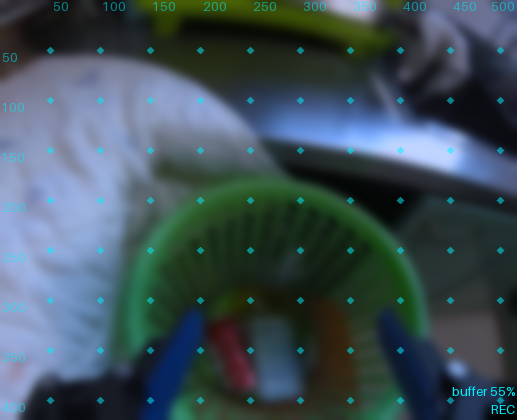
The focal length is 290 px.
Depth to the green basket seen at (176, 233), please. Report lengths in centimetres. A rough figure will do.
25 cm.

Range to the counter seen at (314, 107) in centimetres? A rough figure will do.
28 cm.

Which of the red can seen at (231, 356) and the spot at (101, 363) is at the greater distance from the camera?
The red can seen at (231, 356).

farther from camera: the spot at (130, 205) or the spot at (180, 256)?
The spot at (180, 256).

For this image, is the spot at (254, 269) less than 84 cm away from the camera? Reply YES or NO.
YES.

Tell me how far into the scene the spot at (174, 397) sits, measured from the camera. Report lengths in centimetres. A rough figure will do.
8 cm.

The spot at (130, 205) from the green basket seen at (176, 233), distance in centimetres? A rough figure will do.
5 cm.

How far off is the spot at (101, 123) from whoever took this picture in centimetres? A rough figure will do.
21 cm.

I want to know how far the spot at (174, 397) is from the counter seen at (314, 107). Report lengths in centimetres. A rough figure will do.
28 cm.

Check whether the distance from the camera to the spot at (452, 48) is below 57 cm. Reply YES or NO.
YES.

